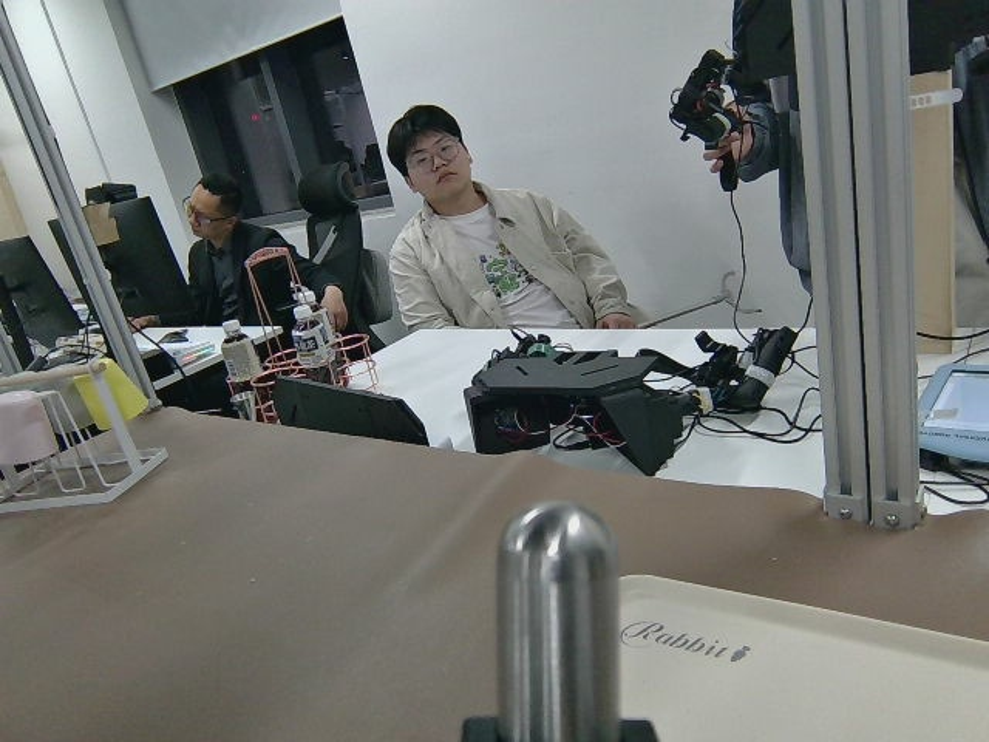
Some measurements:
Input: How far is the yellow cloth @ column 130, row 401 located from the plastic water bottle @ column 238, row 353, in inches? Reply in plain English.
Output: approx 12.1 inches
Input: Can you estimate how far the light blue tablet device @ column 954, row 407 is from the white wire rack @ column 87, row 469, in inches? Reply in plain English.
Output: About 47.2 inches apart.
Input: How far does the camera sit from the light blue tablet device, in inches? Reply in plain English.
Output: Looks like 33.6 inches.
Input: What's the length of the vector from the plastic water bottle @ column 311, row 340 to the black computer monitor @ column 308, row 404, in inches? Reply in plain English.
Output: About 9.7 inches.
